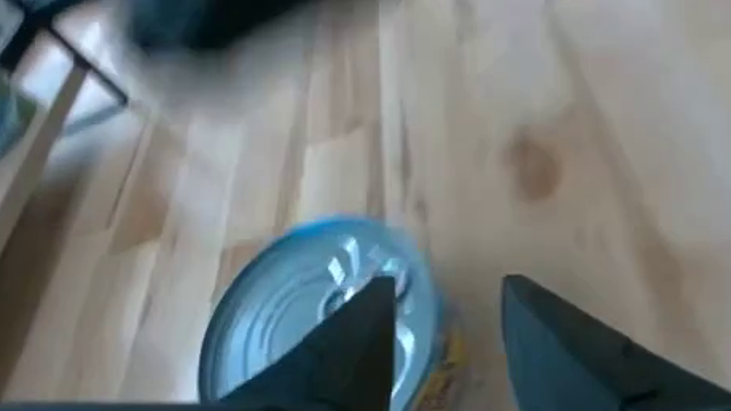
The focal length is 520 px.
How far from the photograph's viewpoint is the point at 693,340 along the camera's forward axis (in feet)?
0.460

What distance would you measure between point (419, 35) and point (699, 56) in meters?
0.141

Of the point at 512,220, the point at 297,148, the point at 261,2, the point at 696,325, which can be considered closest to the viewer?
the point at 261,2

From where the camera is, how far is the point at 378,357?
7.8 centimetres

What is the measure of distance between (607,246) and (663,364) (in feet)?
0.366

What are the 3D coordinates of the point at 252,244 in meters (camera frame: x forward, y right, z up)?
(0.249, -0.053, -0.018)

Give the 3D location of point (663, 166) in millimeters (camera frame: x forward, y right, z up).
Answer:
(174, 106, 14)

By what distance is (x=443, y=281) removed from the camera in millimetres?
190

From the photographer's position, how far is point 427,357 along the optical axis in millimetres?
133

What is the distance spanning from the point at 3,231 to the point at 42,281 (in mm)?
40

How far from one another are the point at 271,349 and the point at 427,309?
0.049 meters

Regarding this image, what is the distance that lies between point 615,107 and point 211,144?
0.224m

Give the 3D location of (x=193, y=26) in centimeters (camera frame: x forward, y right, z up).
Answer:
(6.3, -2.0, 2.1)

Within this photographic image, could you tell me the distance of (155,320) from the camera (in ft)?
0.818

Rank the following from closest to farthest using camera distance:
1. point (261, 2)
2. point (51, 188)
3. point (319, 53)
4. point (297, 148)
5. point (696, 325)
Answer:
point (261, 2) → point (696, 325) → point (297, 148) → point (319, 53) → point (51, 188)

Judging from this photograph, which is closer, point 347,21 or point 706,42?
point 706,42

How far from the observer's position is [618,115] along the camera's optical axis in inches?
7.67

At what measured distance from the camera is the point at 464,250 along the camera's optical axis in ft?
0.632

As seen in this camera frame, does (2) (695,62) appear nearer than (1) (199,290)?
Yes

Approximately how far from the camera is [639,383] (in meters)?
0.060

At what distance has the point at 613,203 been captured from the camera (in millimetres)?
175

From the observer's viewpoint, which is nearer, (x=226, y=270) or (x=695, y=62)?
(x=695, y=62)

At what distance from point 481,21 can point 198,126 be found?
18.5cm
